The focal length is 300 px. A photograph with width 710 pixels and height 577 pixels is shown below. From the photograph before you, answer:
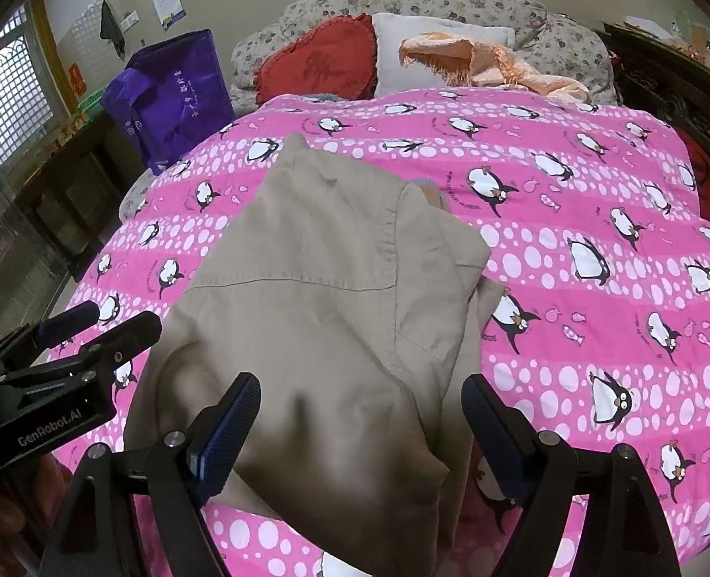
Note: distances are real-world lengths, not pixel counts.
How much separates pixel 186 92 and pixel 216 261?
2.072 ft

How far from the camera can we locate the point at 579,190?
263 mm

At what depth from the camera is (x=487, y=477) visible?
0.524 ft

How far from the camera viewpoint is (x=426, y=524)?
91 millimetres

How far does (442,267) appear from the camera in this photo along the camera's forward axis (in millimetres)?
171

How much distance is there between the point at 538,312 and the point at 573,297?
0.041 metres

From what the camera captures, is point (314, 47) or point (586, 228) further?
point (314, 47)

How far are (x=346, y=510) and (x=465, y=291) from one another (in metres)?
0.133

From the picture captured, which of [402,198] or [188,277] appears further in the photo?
[188,277]

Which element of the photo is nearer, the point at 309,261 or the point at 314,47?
the point at 309,261

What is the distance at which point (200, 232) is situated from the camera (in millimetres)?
361

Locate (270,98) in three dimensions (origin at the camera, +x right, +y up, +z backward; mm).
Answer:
(-255, 574, -761)

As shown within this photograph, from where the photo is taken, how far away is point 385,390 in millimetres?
144

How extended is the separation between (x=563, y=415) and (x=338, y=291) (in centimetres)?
18.9

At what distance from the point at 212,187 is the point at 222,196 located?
0.096 ft

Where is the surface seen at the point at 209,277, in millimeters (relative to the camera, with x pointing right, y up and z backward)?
(-109, 8, -209)

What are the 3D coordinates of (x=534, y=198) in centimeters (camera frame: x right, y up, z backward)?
(18.1, 9.1, -25.9)

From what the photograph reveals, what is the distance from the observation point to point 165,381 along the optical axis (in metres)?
0.152

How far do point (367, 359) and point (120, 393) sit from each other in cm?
29.0

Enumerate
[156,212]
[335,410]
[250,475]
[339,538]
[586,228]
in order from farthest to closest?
[156,212]
[586,228]
[335,410]
[250,475]
[339,538]

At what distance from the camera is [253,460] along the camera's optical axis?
4.80 inches

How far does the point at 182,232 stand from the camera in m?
0.369

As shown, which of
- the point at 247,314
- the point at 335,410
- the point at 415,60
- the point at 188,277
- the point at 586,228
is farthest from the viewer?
the point at 415,60
